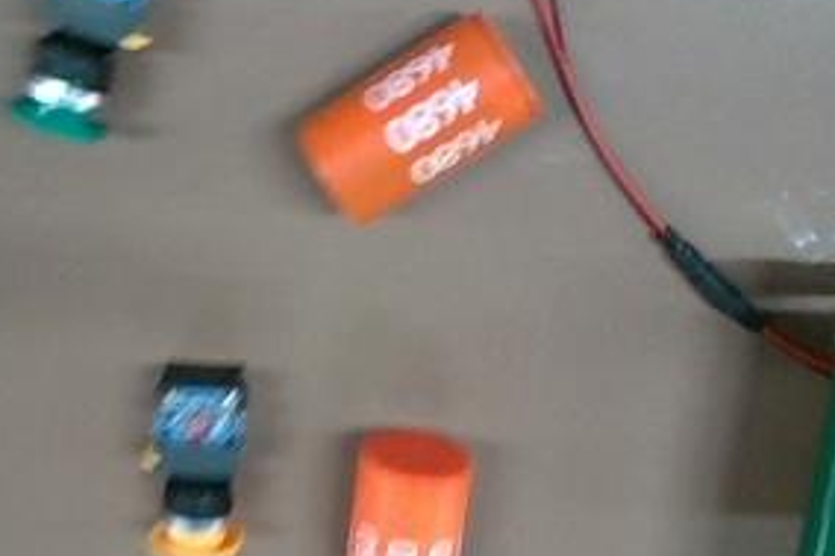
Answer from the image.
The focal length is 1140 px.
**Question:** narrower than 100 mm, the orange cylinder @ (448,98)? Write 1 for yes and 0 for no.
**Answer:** 1

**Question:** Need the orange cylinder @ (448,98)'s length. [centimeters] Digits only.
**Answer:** 8.1

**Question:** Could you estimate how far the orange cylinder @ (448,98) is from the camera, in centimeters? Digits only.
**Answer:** 39.9

